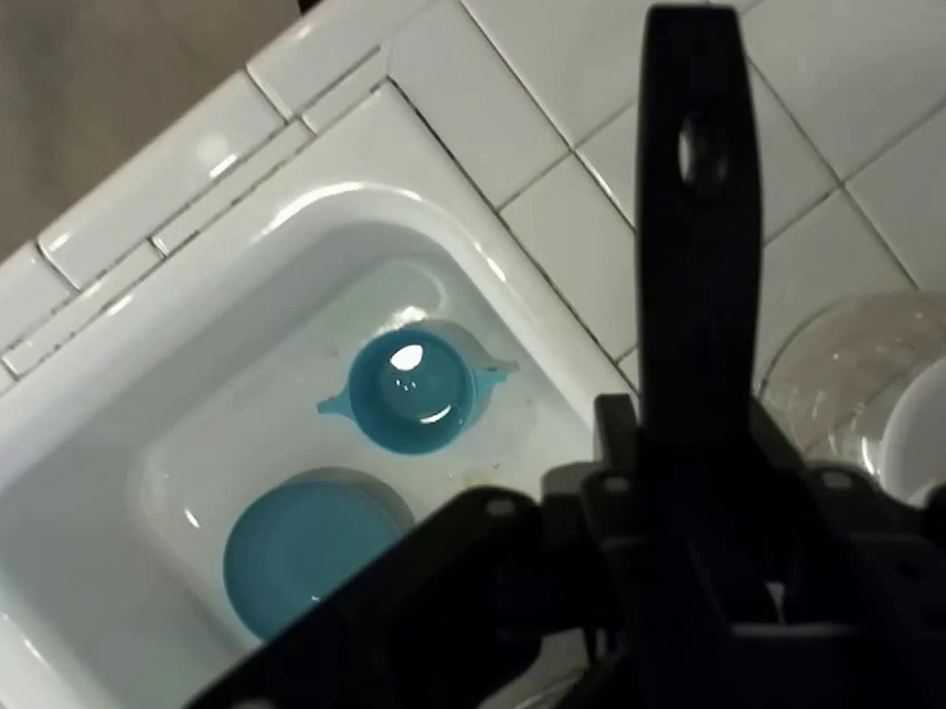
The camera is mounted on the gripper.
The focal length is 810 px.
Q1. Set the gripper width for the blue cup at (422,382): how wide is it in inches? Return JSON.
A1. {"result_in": 4.0}

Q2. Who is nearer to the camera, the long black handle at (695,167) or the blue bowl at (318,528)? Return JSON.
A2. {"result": "long black handle"}

